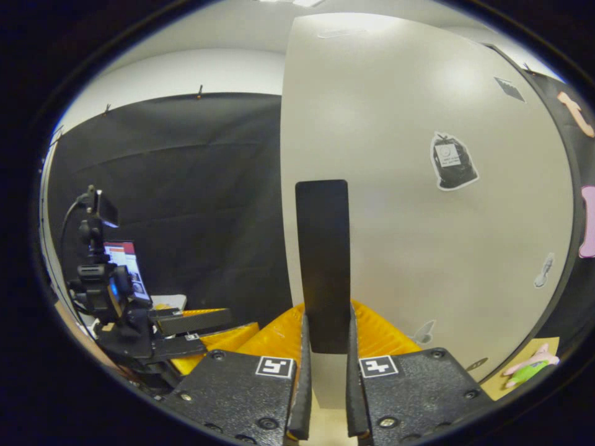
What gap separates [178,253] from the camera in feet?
1.565

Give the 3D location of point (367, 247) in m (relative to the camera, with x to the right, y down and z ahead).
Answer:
(0.049, 0.020, 0.132)

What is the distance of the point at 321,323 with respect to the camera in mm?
112

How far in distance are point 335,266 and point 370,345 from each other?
5.4 centimetres

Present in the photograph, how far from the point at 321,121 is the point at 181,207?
49.7cm

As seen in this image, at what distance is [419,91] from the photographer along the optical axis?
0.109m

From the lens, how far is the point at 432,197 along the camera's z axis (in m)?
0.114

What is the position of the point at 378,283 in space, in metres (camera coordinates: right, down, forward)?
(0.058, 0.050, 0.129)

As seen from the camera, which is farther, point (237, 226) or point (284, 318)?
point (237, 226)

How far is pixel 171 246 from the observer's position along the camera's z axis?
469mm

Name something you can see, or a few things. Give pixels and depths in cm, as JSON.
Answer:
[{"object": "door handle", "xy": [323, 266], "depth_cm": 11.0}]

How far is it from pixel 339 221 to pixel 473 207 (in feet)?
0.337

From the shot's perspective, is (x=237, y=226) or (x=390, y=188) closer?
(x=390, y=188)

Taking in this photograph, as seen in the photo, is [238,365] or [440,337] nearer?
[238,365]

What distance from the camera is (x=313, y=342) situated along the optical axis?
0.375ft

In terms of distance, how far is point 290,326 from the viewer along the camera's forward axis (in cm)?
10.2

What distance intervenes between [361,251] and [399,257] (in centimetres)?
2.8

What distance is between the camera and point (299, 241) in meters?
0.112
